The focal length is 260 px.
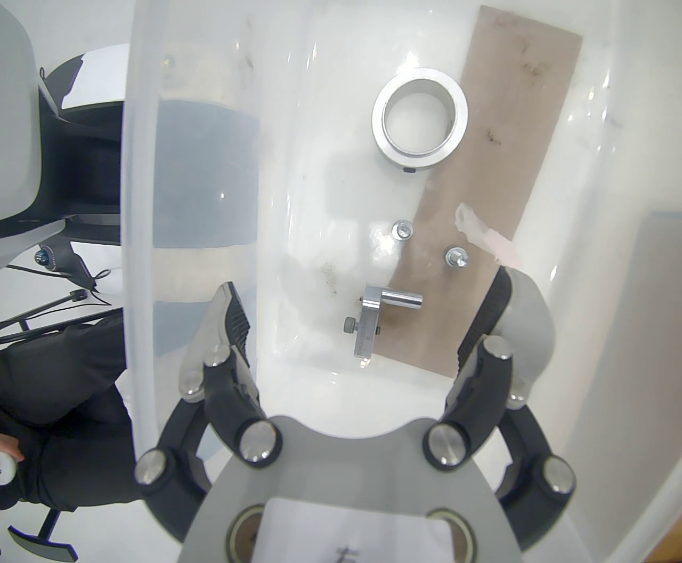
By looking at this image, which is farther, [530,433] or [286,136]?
[286,136]

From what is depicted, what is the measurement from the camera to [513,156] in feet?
0.468

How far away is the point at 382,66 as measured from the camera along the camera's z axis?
0.141m

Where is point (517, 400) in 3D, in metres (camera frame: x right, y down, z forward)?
(0.052, 0.041, 0.076)

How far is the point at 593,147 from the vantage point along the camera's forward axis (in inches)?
5.42

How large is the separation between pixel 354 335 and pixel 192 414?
0.113 m

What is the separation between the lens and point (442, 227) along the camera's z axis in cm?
15.4

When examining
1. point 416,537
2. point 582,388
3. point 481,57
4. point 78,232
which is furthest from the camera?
point 78,232

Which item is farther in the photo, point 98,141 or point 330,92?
point 98,141

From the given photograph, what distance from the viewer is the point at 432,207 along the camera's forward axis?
153 millimetres

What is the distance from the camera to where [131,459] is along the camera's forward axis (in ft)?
1.714

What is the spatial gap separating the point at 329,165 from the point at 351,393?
0.159 metres

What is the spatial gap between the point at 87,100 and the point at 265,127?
28.02 inches

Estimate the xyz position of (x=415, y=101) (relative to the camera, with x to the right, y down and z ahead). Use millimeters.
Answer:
(38, -93, 140)

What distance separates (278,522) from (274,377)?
157mm

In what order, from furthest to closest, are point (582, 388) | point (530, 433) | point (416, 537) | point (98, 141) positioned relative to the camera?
1. point (98, 141)
2. point (582, 388)
3. point (530, 433)
4. point (416, 537)

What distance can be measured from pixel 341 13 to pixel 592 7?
0.459 feet

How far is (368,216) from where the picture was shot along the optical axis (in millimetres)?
158

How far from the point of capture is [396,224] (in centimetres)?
15.6

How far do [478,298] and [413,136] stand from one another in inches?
4.13

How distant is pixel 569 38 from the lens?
0.128 meters

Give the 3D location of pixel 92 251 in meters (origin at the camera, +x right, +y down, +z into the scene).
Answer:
(-0.658, -0.040, 0.604)
